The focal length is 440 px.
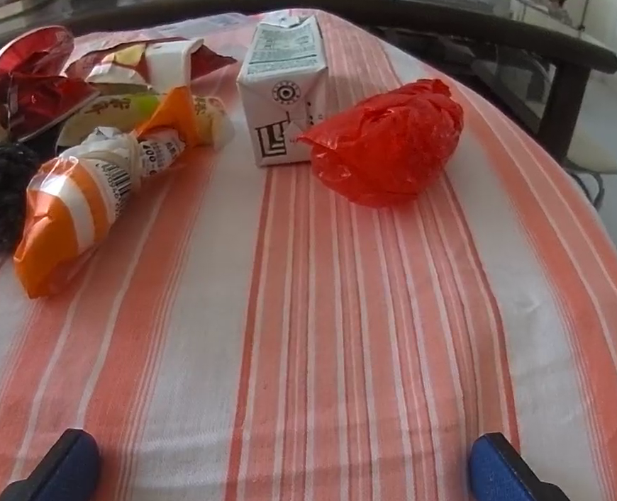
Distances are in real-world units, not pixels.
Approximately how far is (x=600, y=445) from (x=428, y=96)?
0.497ft

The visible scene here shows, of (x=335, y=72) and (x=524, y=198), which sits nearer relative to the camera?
(x=524, y=198)

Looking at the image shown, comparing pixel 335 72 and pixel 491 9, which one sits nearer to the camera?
pixel 335 72

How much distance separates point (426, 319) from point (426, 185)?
60mm

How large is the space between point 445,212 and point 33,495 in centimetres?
17.0

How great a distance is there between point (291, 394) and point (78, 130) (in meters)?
0.167

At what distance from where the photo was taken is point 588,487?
9.2 centimetres

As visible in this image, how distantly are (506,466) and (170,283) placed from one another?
0.119 meters

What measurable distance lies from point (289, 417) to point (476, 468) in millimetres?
52

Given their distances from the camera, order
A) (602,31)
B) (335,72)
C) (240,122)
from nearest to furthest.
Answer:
(240,122) → (335,72) → (602,31)

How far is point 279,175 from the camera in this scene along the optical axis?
0.648ft

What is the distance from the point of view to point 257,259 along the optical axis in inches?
6.17

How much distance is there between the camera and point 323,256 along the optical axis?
0.159m

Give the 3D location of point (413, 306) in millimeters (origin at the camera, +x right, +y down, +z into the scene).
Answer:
(34, 18, 140)

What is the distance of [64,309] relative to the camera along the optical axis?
13.5 centimetres

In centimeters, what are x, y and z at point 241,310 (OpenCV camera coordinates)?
(-2.1, 1.9, 13.9)

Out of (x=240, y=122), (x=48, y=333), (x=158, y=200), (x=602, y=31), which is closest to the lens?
(x=48, y=333)

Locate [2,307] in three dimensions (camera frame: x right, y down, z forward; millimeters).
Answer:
(-114, 18, 134)

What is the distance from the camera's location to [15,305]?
0.443ft

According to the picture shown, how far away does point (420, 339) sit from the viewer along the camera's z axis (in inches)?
5.13

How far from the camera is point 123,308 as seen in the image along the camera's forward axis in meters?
0.137

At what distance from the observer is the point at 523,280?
14.8 centimetres

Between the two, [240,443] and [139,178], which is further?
[139,178]
